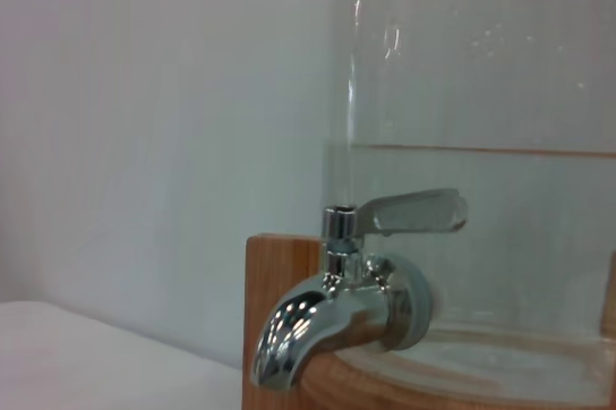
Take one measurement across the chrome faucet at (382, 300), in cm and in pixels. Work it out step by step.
True size ≈ 3.9 cm
Opposite edges: (322, 270), (428, 323)
Size in pixels = sqrt((428 - 322)^2 + (323 - 270)^2) = 119 px
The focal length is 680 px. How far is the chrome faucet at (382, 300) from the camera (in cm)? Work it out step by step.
Depth = focal length * true size / size in pixels = 680 * 3.9 / 119 = 22.3 cm
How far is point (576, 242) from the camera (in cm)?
21.6
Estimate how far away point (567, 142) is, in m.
0.210
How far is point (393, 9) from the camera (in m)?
0.219
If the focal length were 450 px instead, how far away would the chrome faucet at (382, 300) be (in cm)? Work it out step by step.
Depth = focal length * true size / size in pixels = 450 * 3.9 / 119 = 14.7 cm
